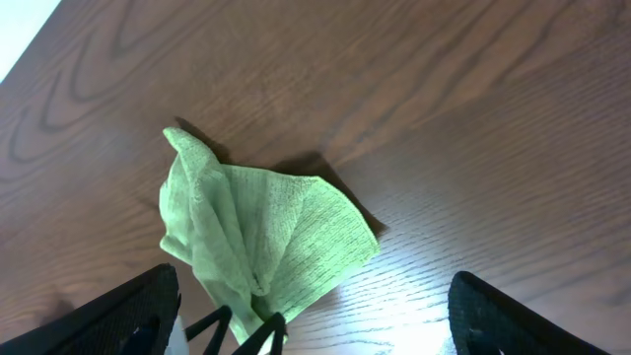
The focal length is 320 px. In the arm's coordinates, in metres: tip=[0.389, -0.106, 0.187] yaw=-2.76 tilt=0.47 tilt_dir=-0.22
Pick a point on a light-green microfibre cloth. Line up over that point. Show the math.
Light-green microfibre cloth: pixel (270, 235)
Going straight down, the gripper lands at: (402, 180)
Gap right in the image ≈ -0.117 m
Gap up in the image ≈ -0.059 m
Image right, in the arm's axes = (cos(yaw), sin(yaw)) = (cos(-2.76), sin(-2.76)) = (-0.928, -0.372)
Image up, in the arm's axes = (-sin(yaw), cos(yaw)) = (0.372, -0.928)
Move = gap right · image right + gap up · image up = -0.117 · (-0.928, -0.372) + (-0.059) · (0.372, -0.928) = (0.087, 0.098) m
New position = tip + move = (0.389, -0.106) + (0.087, 0.098) = (0.476, -0.008) m
Distance to move = √(0.087² + 0.098²) = 0.131 m
Already lined up (within 0.02 m)? 0.131 ≥ 0.02, so no
